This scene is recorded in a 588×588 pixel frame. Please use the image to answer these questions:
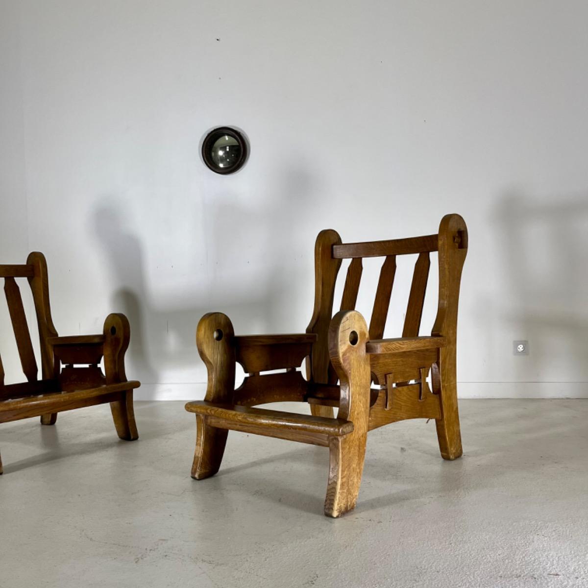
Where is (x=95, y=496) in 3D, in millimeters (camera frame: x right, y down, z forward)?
(-649, 662, 1994)

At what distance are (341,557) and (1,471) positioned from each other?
4.80 feet

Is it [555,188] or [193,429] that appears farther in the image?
[555,188]

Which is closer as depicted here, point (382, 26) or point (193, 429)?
point (193, 429)

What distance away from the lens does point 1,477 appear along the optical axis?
2.27 meters

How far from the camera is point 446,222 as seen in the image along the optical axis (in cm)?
221

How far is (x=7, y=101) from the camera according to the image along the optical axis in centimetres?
399

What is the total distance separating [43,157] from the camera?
4000 millimetres

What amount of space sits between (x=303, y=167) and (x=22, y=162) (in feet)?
6.09

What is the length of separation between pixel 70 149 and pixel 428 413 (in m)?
2.98

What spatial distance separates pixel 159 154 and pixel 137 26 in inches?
32.9

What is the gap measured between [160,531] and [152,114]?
9.58ft

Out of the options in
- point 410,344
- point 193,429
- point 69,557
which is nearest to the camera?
point 69,557

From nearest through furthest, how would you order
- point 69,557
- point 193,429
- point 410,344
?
point 69,557 → point 410,344 → point 193,429

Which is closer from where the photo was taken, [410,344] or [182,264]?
[410,344]

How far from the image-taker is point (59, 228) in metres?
4.00

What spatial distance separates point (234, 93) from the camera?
151 inches

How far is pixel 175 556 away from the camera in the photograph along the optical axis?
151 cm

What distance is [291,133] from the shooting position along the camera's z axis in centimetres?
379

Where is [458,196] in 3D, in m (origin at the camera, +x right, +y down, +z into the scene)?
(0.99, -0.58, 3.66)

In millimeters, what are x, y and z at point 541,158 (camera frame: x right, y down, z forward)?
(1462, -800, 3594)

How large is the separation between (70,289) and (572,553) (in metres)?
3.37

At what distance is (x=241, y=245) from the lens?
3.85 metres
